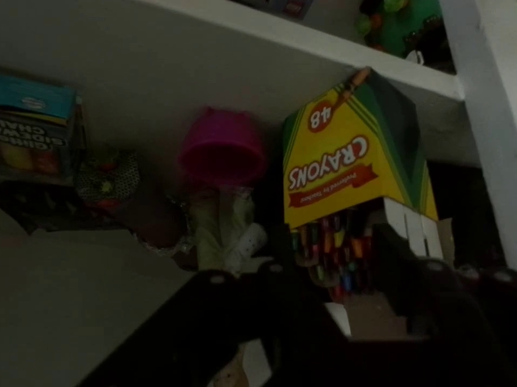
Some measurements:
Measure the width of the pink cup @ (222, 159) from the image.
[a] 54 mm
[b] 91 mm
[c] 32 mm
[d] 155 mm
[a] 54 mm
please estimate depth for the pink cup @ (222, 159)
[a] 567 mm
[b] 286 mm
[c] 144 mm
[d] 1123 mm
[b] 286 mm
